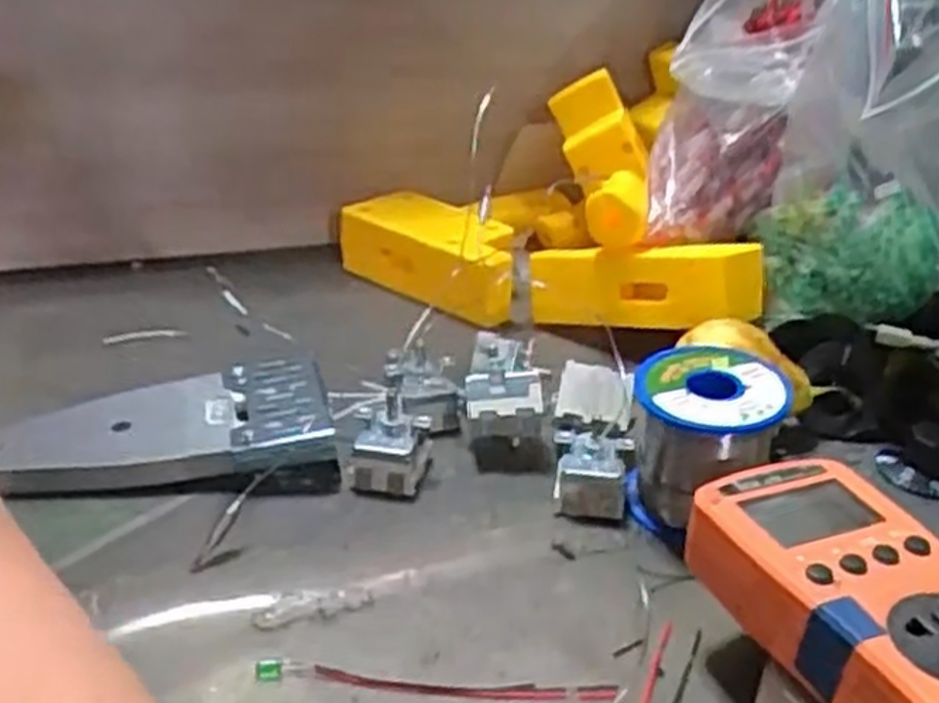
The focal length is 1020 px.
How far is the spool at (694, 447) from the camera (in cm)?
44.6
